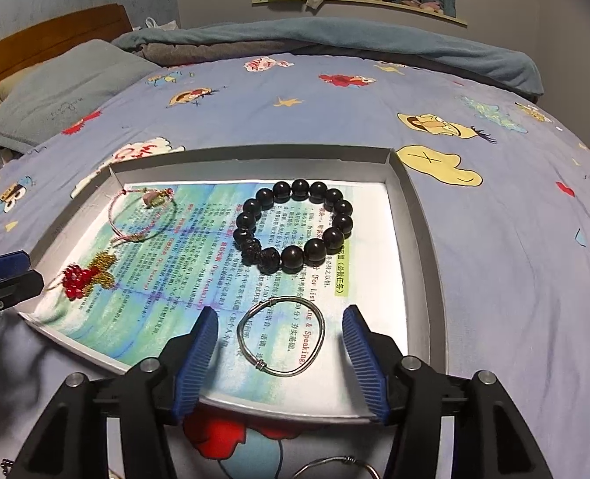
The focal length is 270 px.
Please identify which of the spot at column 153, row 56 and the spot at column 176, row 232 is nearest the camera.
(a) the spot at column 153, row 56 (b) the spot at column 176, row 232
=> (b)
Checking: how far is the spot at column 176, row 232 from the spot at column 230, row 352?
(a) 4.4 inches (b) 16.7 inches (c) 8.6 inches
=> (a)
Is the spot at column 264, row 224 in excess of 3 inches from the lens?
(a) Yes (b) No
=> (a)
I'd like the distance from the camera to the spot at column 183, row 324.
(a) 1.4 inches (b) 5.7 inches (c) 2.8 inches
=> (b)
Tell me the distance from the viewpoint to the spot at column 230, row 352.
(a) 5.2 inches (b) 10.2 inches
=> (a)
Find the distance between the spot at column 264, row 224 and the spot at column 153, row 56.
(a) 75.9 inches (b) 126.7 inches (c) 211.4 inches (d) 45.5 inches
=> (d)
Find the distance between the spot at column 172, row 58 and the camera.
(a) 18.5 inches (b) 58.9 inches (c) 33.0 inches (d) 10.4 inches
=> (c)
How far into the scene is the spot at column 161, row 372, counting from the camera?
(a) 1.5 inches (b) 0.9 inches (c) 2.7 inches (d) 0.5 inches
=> (c)
